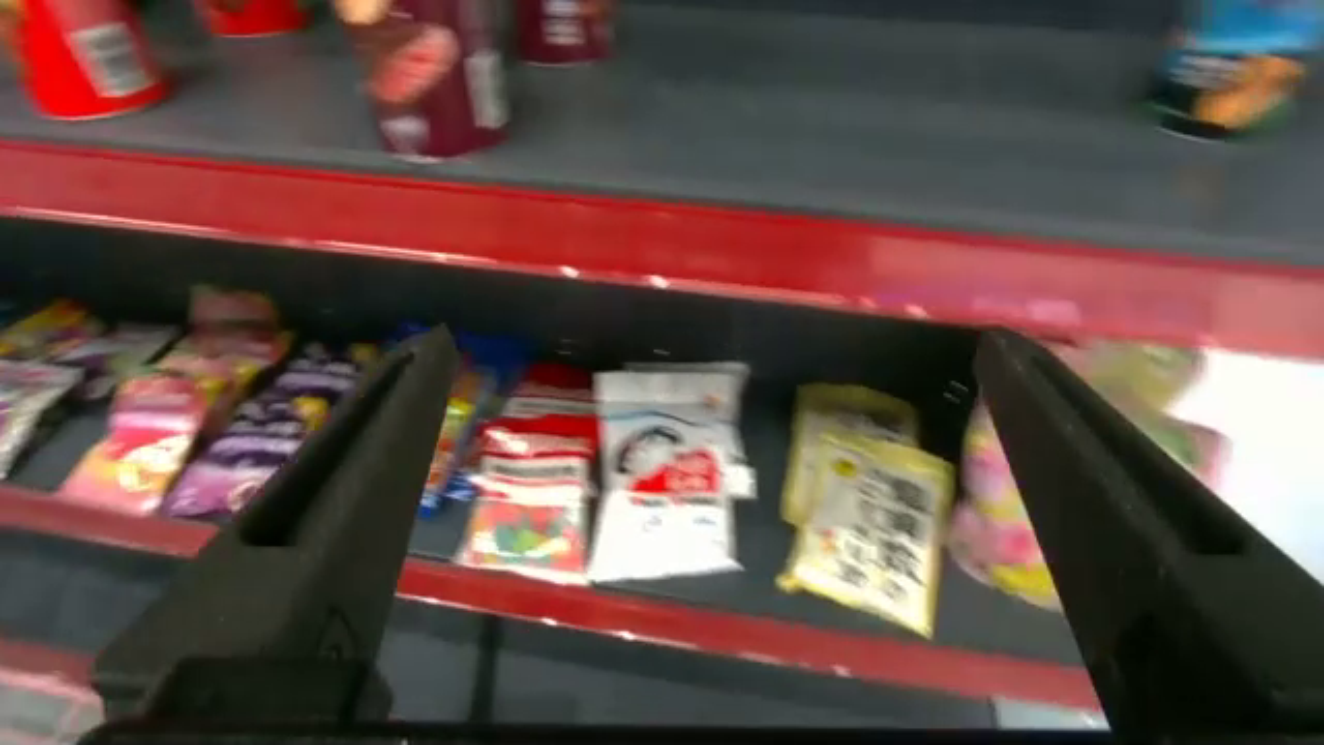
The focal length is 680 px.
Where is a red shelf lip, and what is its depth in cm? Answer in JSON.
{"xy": [1056, 288], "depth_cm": 30.4}
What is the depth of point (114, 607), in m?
1.040
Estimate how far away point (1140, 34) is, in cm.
49.9
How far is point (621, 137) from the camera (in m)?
0.370
